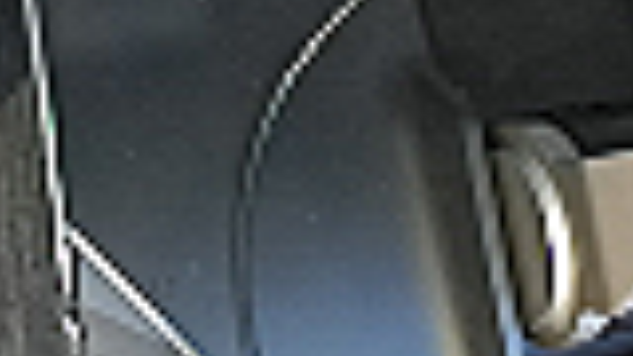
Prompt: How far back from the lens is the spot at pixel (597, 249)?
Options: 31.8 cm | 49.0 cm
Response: 31.8 cm

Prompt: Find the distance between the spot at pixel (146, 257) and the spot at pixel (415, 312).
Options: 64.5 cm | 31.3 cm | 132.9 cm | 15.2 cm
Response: 15.2 cm

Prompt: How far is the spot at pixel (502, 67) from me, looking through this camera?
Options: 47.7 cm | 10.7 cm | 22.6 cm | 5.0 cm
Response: 47.7 cm

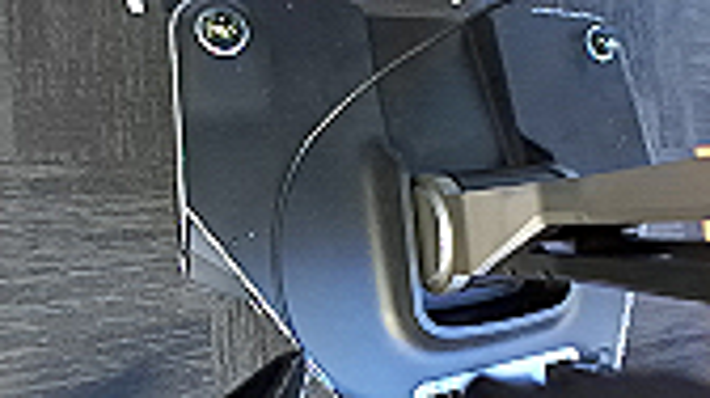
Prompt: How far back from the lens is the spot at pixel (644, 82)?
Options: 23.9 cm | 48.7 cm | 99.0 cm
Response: 99.0 cm

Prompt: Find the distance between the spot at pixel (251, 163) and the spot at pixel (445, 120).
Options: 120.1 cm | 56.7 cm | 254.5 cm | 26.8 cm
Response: 26.8 cm

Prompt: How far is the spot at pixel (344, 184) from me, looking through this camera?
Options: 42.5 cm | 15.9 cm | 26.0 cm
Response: 42.5 cm

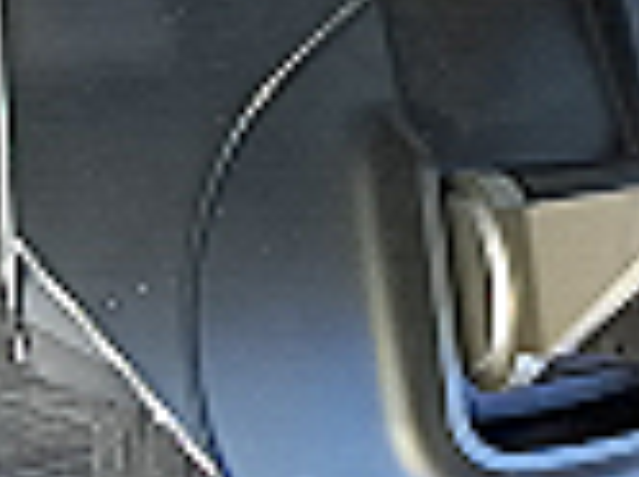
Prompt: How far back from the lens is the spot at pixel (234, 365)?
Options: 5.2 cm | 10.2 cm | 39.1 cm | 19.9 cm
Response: 39.1 cm

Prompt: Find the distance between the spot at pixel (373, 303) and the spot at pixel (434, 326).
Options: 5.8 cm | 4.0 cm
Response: 4.0 cm

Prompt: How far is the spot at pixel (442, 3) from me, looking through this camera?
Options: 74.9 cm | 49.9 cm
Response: 49.9 cm

